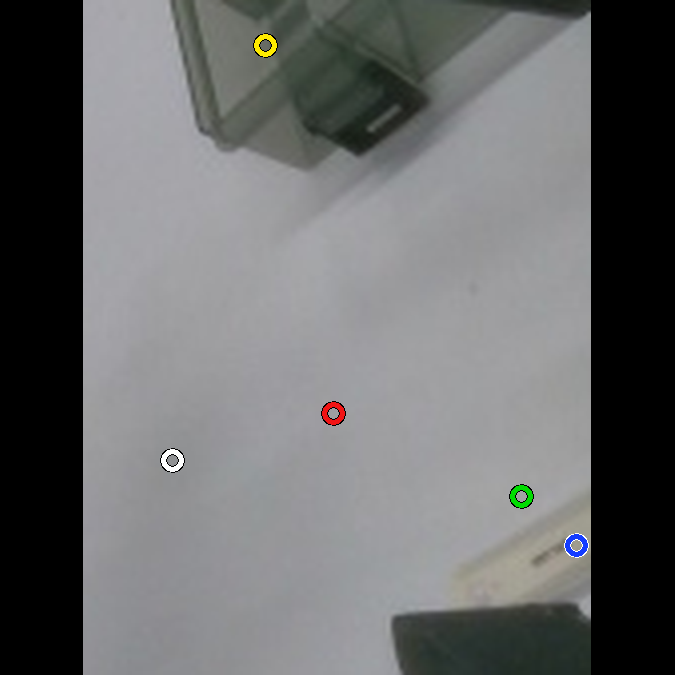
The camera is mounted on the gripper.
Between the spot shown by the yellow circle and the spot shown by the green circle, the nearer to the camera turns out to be the spot shown by the green circle.
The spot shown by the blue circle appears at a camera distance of 7.4 in.
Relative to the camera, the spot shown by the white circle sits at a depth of 12.0 in.
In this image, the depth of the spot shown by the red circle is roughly 10.1 in.
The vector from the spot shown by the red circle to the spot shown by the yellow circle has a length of 4.9 in.
